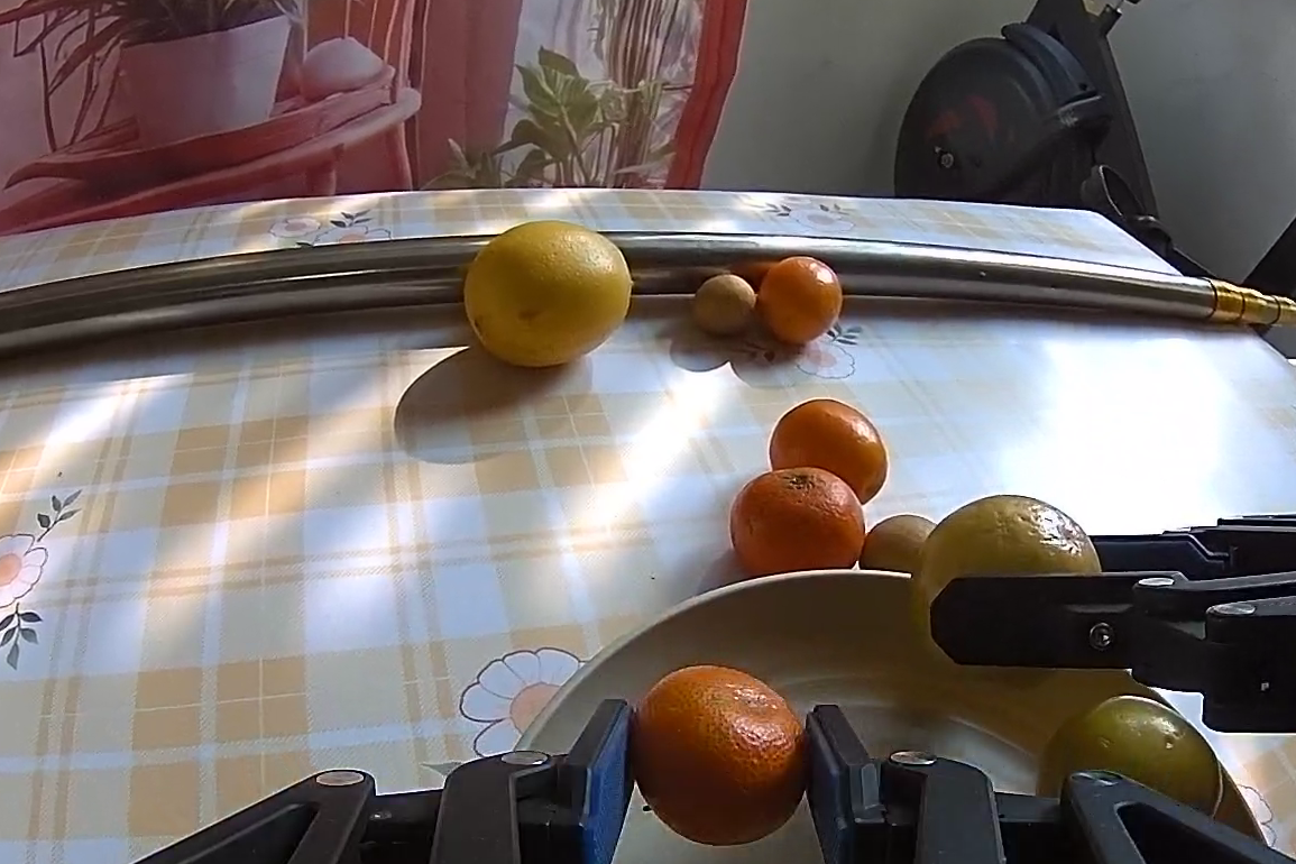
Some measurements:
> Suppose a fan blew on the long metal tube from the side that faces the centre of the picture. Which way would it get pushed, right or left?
left
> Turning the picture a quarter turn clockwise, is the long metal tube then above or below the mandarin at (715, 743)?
above
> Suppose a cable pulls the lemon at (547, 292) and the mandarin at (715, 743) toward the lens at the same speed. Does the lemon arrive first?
no
